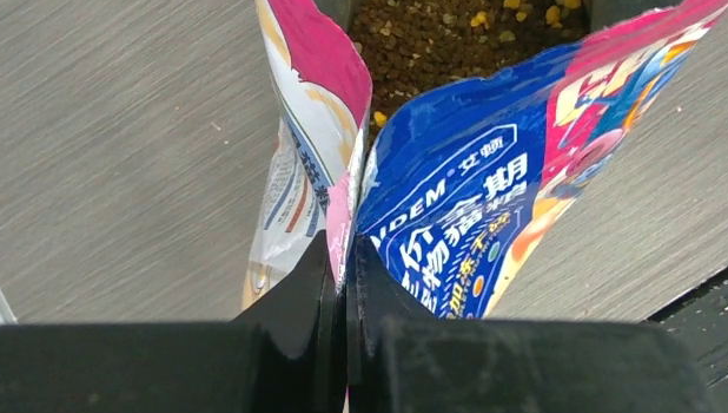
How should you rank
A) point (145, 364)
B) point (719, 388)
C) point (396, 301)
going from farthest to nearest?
point (719, 388) > point (396, 301) > point (145, 364)

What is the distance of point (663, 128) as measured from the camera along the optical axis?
43.6 centimetres

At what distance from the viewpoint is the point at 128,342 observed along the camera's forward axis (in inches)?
1.32

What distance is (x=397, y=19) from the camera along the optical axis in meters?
0.429

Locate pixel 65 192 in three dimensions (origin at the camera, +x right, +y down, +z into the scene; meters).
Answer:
(-0.272, -0.012, 0.453)

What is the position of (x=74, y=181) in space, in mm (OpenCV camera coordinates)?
(-264, -23, 453)

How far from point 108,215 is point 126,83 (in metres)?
0.122

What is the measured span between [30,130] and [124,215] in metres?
0.123

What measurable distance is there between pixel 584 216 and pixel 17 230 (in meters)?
0.503

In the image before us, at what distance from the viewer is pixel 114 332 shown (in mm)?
34

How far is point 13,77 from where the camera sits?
0.459 metres

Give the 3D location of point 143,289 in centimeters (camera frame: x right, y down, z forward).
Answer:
(-19.5, 7.3, 44.7)

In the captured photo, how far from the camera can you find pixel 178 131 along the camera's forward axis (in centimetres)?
45.1

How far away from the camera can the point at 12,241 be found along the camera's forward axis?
452 millimetres

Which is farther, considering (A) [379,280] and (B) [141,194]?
(B) [141,194]

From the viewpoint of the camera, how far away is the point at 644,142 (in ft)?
1.432

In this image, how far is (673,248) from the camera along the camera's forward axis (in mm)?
433

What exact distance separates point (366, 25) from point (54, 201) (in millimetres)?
322

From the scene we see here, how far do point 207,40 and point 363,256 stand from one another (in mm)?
398

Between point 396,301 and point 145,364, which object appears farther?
point 396,301

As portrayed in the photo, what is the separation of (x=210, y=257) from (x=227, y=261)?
16 mm

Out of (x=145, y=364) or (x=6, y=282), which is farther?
(x=6, y=282)

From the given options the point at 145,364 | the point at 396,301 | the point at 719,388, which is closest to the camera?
the point at 145,364
